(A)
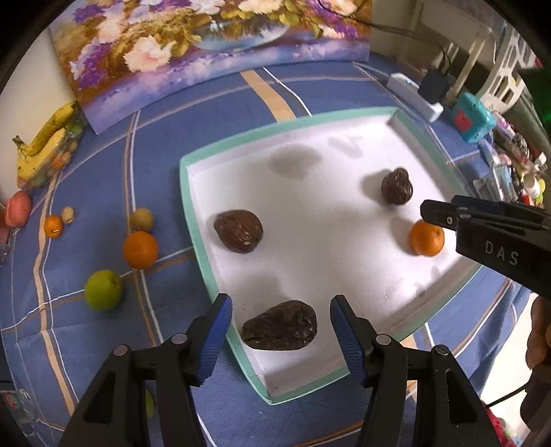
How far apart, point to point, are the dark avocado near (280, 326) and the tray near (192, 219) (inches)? The distance is about 4.3 inches.
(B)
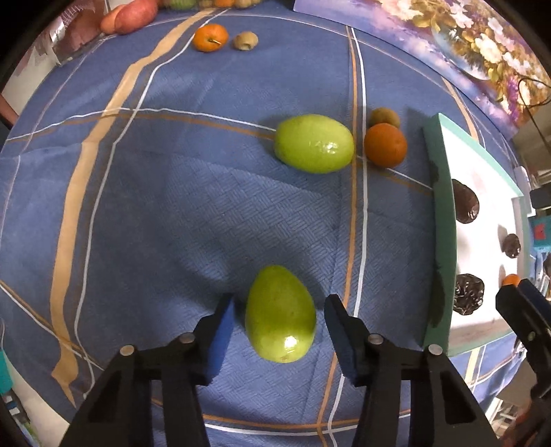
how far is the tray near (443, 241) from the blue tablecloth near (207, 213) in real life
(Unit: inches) It comes to 7.1 inches.
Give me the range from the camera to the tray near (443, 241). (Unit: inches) 5.3 inches.
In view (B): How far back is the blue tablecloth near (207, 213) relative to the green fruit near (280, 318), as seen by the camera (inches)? The blue tablecloth near (207, 213) is 1.2 inches farther back.
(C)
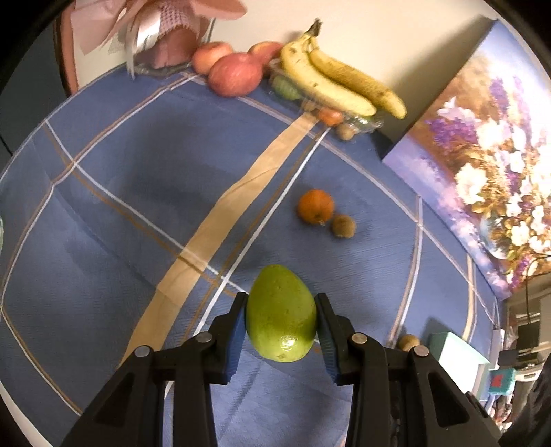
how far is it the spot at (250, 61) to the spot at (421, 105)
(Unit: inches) Approximately 11.9 inches.
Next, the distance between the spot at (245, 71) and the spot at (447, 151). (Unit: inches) The distance is about 12.7 inches.
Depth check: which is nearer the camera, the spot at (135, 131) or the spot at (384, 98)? Going with the spot at (135, 131).
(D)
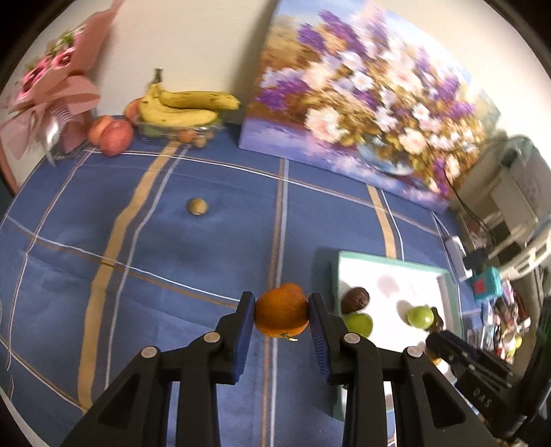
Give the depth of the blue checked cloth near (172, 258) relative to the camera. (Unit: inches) 9.7 inches from the camera.
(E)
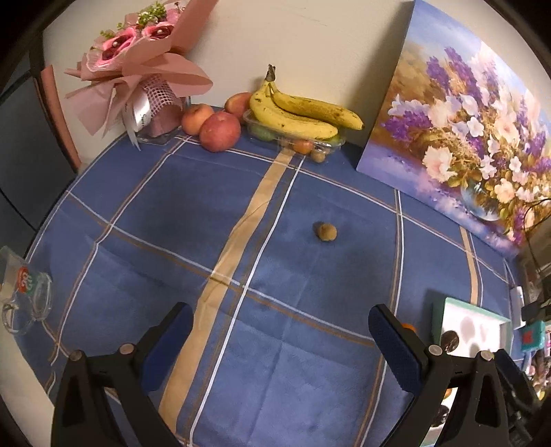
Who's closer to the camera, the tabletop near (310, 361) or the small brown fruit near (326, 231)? The tabletop is in front.
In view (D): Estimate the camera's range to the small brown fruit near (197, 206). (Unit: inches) Maybe 10.9 inches.
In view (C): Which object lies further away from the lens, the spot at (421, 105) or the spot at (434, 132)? The spot at (421, 105) is further away.
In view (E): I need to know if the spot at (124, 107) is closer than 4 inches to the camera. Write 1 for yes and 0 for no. 0
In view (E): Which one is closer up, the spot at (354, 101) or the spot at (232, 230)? Looks like the spot at (232, 230).
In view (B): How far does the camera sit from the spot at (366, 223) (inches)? 5.5 inches or so.
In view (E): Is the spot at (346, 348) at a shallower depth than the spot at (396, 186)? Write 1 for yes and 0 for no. 1
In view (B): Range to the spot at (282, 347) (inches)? Roughly 3.6 inches from the viewpoint.
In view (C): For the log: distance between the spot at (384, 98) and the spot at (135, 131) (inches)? Roughly 13.2 inches.
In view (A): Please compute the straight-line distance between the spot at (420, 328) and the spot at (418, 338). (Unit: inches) Roughly 0.4 inches.
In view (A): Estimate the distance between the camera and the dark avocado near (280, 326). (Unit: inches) I'd say 5.4 inches.
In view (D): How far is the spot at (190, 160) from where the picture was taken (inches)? The spot at (190, 160) sits about 13.3 inches away.
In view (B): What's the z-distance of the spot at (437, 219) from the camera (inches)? It's about 5.8 inches away.
